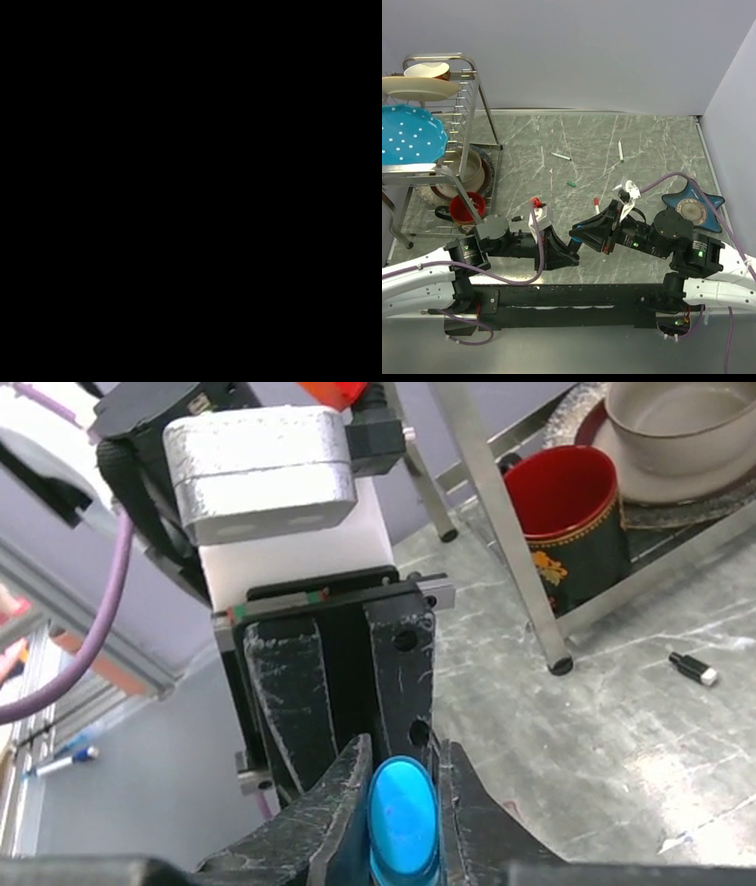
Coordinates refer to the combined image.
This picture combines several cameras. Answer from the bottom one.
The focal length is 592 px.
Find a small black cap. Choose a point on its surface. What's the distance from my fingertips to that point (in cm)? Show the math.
Where the fingertips would meet: pixel (407, 755), depth ≈ 14.9 cm
Small black cap: pixel (695, 668), depth ≈ 47.4 cm
Forward = object depth - fingertip depth = 47.4 - 14.9 = 32.5 cm
Right of the fingertips ≈ 22.1 cm
Down from the fingertips ≈ -3.0 cm
Straight-line distance = √(forward² + right² + down²) = √(32.5² + 22.1² + (-3.0)²) = 39.4 cm
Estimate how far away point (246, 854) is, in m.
0.079
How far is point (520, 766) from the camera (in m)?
0.502
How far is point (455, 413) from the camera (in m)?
0.360
